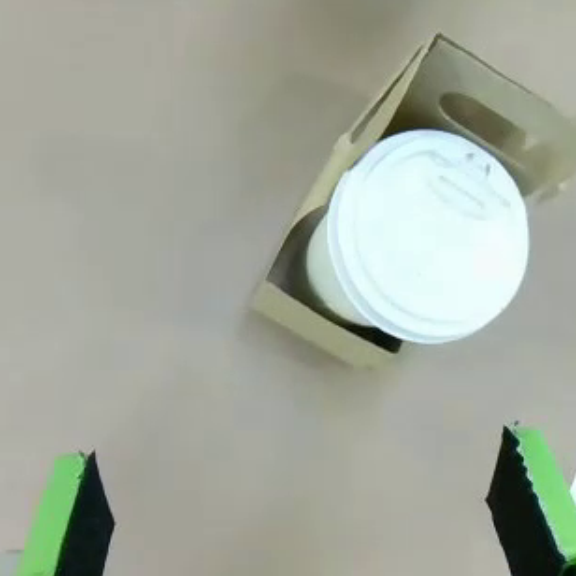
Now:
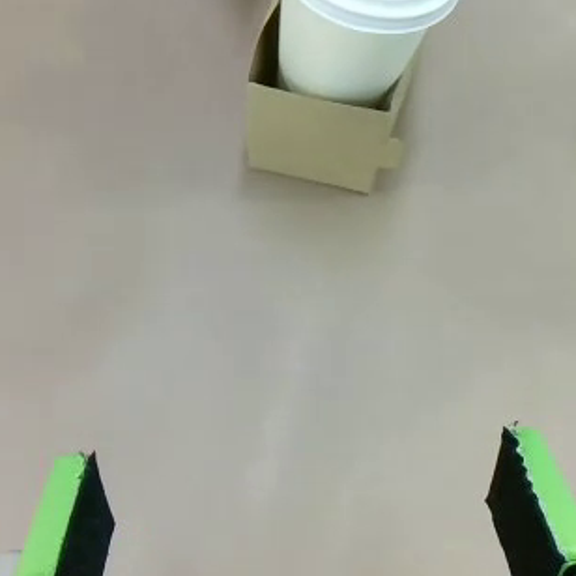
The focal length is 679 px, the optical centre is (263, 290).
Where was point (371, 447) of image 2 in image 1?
out of view
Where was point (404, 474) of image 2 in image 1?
out of view
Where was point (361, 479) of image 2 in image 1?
out of view
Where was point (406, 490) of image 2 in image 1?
out of view
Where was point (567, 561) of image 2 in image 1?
on the gripper
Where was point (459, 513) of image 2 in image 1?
out of view
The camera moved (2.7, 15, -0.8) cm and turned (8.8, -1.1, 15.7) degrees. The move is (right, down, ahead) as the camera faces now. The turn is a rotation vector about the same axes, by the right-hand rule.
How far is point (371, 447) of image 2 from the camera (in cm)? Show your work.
In image 1: out of view, so can't triangulate
Estimated depth: about 38.8 cm
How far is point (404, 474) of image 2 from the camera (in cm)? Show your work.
In image 1: out of view, so can't triangulate
Estimated depth: about 38.2 cm
